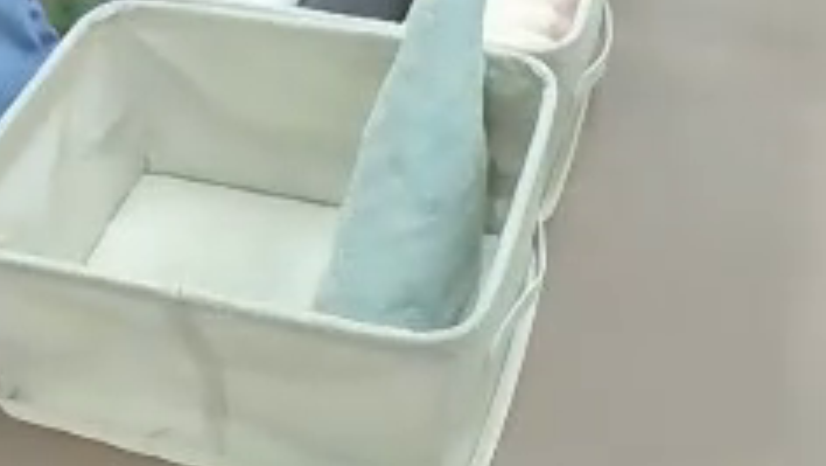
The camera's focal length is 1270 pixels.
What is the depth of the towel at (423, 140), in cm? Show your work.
True size: about 6.3 cm
Edges: (368, 125), (483, 157)
Size in the image = sqrt((483 - 368)^2 + (157 - 125)^2) = 119 px
Distance = focal length * true size / size in the image = 1270 * 6.3 / 119 = 67.2 cm
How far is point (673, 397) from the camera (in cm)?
69.1
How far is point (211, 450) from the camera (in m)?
0.654
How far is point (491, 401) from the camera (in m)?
0.642
